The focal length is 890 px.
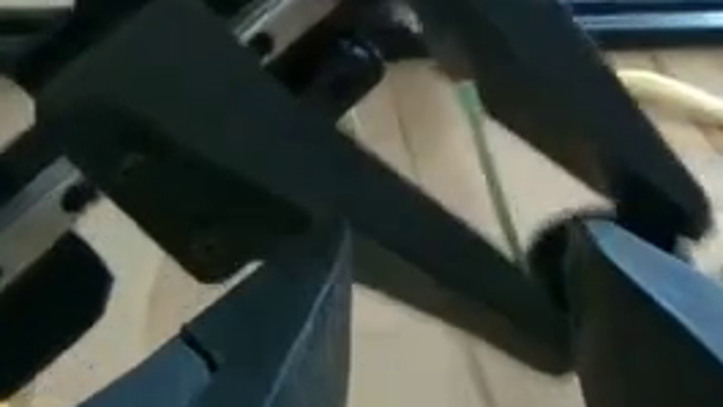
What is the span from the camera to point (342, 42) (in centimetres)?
17.7

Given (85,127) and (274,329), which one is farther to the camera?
(85,127)

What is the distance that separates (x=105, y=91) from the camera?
0.127 meters

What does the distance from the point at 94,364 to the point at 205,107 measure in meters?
0.292

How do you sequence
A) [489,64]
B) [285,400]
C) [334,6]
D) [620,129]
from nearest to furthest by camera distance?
1. [285,400]
2. [620,129]
3. [489,64]
4. [334,6]

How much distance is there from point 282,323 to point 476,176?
0.442 metres

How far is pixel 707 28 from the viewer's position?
657 millimetres

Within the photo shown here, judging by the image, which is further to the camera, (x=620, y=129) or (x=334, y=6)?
(x=334, y=6)

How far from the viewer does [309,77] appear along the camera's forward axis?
178 mm

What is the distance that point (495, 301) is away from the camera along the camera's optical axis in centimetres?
11.6

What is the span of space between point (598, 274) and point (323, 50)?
0.092 meters

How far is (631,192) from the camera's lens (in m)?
0.121

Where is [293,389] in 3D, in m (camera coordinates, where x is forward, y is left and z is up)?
(0.070, 0.005, -0.014)

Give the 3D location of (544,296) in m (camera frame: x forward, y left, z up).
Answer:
(0.117, -0.024, -0.012)

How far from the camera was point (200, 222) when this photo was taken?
0.496 feet

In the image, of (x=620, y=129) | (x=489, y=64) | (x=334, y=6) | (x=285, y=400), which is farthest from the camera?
(x=334, y=6)

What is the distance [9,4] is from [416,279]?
659 millimetres

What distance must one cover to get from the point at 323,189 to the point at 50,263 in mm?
72

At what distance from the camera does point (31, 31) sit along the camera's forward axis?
0.638 metres

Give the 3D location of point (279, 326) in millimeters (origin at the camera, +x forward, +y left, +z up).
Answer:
(78, 7, -10)

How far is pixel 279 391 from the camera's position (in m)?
0.067

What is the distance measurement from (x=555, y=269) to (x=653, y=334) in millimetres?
39
